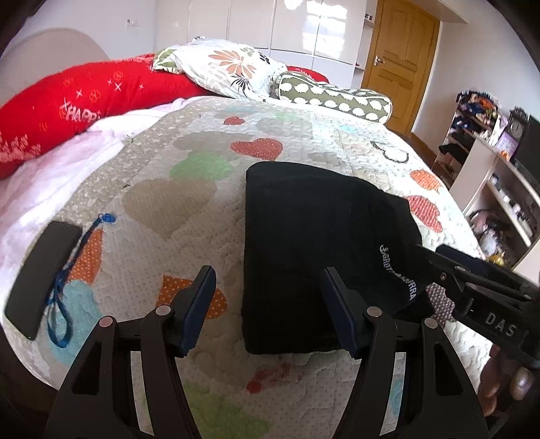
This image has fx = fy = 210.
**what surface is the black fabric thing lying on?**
A bed with a patterned cover

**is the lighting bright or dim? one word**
Bright

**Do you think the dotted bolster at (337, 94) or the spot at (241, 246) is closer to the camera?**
the spot at (241, 246)

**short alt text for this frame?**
Black fabric item on a patterned bed

